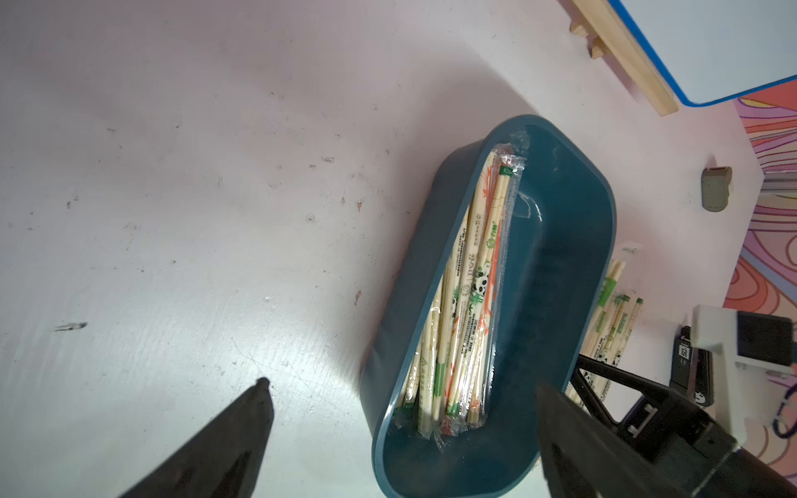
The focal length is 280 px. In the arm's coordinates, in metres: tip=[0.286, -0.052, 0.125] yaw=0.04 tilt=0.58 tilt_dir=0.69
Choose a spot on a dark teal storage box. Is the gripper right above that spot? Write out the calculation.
Dark teal storage box: at (563, 220)
Where the gripper would land: (324, 302)
Offset right in the picture ≈ 0.223 m
Offset up in the picture ≈ 0.049 m
Picture right, in the arm's axes = (cos(yaw), sin(yaw)) = (cos(0.04), sin(0.04)) = (0.999, 0.040)
Picture up, in the arm's axes = (-sin(yaw), cos(yaw)) = (-0.040, 0.999)
Move = offset right · picture right + offset up · picture up = 0.223 · (0.999, 0.040) + 0.049 · (-0.040, 0.999) = (0.221, 0.058) m
New position = tip + move = (0.286, -0.052) + (0.221, 0.058) = (0.507, 0.006) m
Distance to move = √(0.221² + 0.058²) = 0.228 m
Lined up (within 0.02 m)? 0.228 ≥ 0.02, so no
